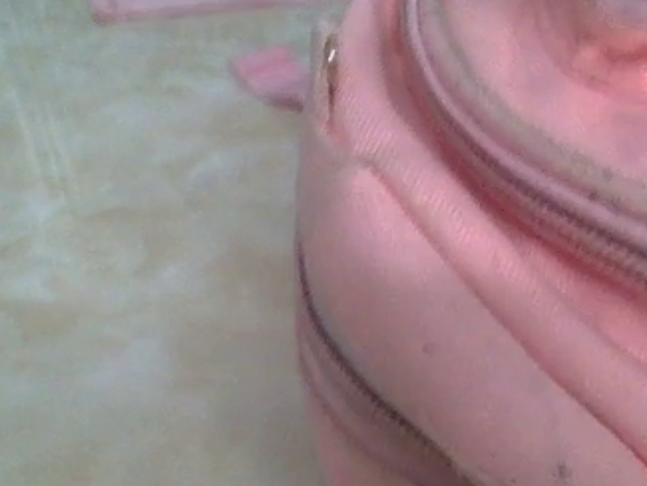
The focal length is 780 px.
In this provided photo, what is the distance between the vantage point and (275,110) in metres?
0.310

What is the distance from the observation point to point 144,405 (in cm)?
19.4

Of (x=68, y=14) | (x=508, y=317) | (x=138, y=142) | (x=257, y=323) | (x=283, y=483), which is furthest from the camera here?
(x=68, y=14)

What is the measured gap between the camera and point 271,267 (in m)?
0.235

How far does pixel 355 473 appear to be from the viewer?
144 mm

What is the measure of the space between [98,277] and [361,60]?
0.116 metres

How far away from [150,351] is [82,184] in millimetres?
85

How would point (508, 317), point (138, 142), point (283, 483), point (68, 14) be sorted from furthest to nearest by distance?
point (68, 14) → point (138, 142) → point (283, 483) → point (508, 317)

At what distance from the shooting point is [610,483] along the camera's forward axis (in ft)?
0.339

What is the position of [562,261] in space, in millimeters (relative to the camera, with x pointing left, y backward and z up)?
(-38, -122, -3)

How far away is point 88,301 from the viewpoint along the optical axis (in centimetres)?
22.3

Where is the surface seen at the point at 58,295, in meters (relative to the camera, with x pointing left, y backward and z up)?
(0.075, -0.225, -0.015)

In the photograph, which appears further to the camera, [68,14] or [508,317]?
[68,14]

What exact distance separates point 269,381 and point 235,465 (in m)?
0.027

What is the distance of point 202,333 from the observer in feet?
0.699

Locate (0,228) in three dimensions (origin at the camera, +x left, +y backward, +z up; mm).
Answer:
(100, -250, 4)

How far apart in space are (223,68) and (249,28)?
0.134 feet

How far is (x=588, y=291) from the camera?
0.390ft

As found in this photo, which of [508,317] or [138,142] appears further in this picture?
[138,142]

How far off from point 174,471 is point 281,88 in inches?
7.26

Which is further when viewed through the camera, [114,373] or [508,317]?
[114,373]

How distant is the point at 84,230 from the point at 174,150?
0.170 feet

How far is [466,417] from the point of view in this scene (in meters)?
0.114
